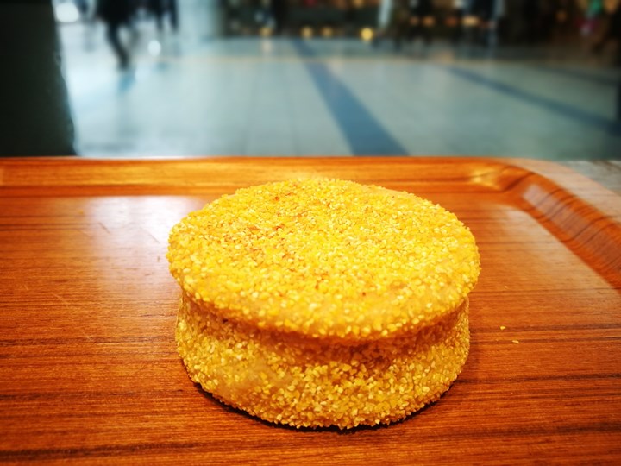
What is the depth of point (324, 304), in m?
0.133
